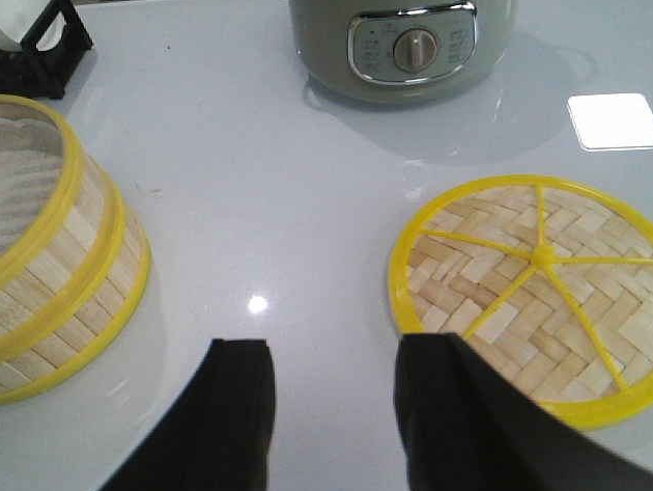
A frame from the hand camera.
Need the farther of the surface at [359, 411] and the electric pot located at [406, 45] from the camera.
I'd go with the electric pot located at [406, 45].
how far is it the surface at [174, 87] to the electric pot located at [406, 45]
[meters]
About 0.304 metres.
Please estimate how far the surface at [359, 411] lies from the surface at [517, 256]. [meters]
Around 0.164 metres.
Is the surface at [517, 256] out past 0.9 metres from the camera? Yes or no?
no
depth of the surface at [38, 474]
[meters]
The camera is 0.365 metres from the surface at [38, 474].
What's the 3D distance the surface at [581, 339] to the surface at [38, 474]? [meters]
Looks like 0.388 metres.
